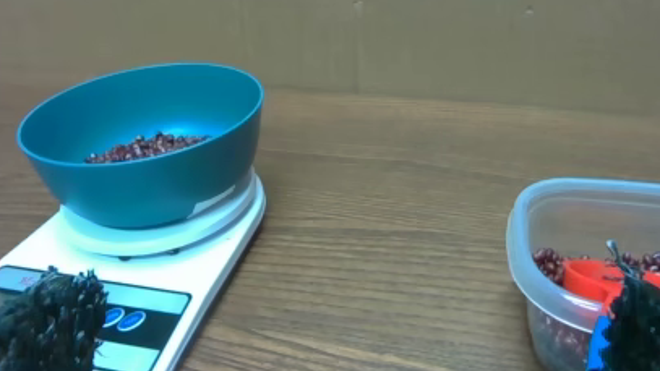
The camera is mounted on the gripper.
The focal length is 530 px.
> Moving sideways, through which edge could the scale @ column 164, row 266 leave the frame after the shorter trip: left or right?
left
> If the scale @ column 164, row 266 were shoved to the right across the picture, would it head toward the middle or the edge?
the middle
